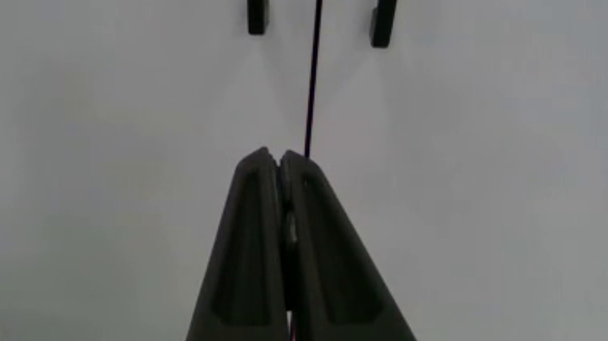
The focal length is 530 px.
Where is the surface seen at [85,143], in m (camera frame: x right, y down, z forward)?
(-0.182, -0.022, 0.425)

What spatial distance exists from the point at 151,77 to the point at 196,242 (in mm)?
176

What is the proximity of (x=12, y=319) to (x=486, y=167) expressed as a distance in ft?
1.815

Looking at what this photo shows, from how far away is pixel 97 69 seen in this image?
0.383m

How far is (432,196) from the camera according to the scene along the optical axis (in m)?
0.434

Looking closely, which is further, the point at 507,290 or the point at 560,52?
the point at 507,290

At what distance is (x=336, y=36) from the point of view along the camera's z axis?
1.162 ft

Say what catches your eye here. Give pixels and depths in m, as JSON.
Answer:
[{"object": "doors", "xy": [535, 133], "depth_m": 0.393}]

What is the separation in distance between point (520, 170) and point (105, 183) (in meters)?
0.338

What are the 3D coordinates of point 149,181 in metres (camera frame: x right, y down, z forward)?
(-0.134, 0.010, 0.448)

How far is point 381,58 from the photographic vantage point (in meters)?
0.362

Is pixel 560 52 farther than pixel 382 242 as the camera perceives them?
No

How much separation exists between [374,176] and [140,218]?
0.708 feet

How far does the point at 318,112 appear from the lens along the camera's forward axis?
1.282 ft

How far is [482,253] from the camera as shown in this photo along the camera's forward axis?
47.1 centimetres

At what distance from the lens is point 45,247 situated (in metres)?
0.511

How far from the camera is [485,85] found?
0.371 meters
